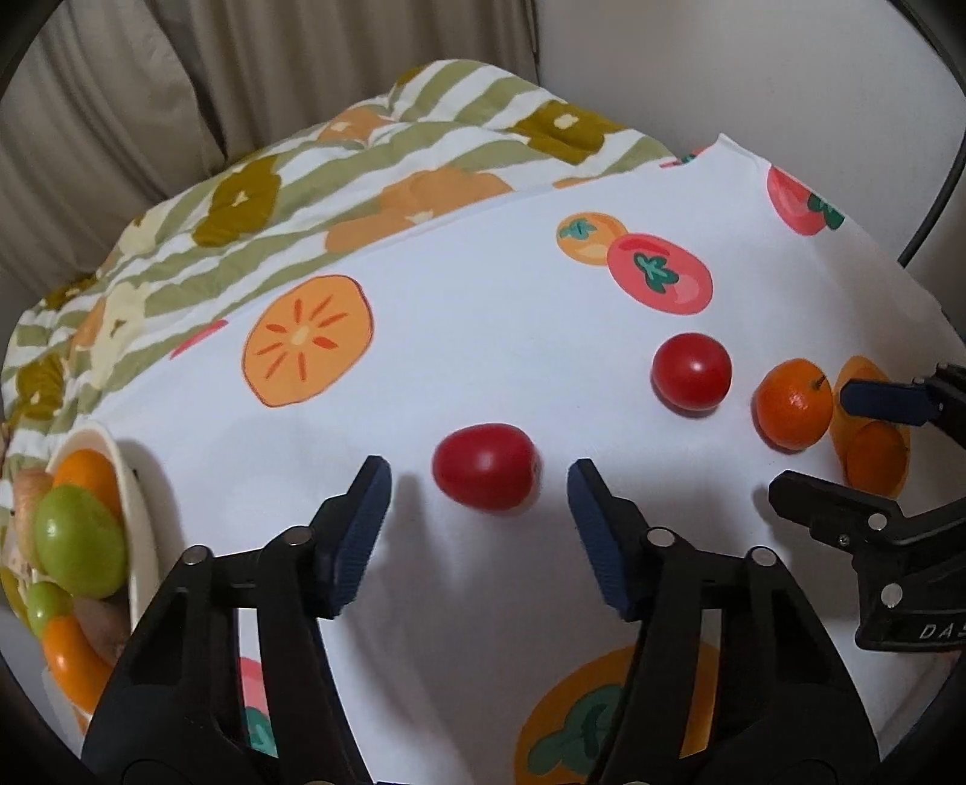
In terms of distance from the viewer, the red fruit located at column 658, row 273 is, compared with the small red tomato located at column 484, row 467, farther.
The way the red fruit located at column 658, row 273 must go, vertically in the frame, to land at the small red tomato located at column 484, row 467 is down.
direction to move the small red tomato located at column 484, row 467 to reach the red fruit located at column 658, row 273, left or right: right
